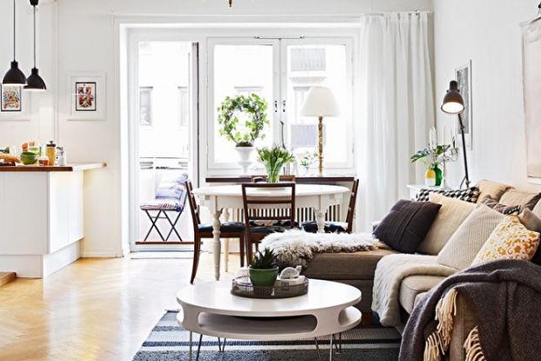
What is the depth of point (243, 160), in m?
6.984
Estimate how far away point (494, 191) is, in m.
4.531
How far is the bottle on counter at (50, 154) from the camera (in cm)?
629.3
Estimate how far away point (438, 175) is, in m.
5.945
